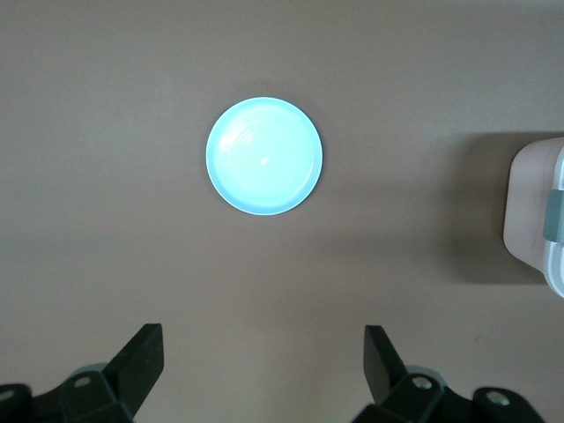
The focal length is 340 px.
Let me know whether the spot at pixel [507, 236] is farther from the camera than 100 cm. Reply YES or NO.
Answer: NO.
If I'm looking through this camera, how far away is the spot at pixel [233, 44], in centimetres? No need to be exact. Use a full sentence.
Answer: The spot at pixel [233, 44] appears at a camera distance of 53 cm.
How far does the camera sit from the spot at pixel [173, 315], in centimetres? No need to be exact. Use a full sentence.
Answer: The z-distance from the camera to the spot at pixel [173, 315] is 61 cm.
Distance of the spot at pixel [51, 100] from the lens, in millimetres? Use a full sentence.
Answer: The camera is separated from the spot at pixel [51, 100] by 546 mm.
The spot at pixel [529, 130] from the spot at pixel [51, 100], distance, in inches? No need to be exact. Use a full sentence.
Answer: As the crow flies, the spot at pixel [529, 130] to the spot at pixel [51, 100] is 30 in.
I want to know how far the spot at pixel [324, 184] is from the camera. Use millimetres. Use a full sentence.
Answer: The camera sees the spot at pixel [324, 184] at a depth of 567 mm.
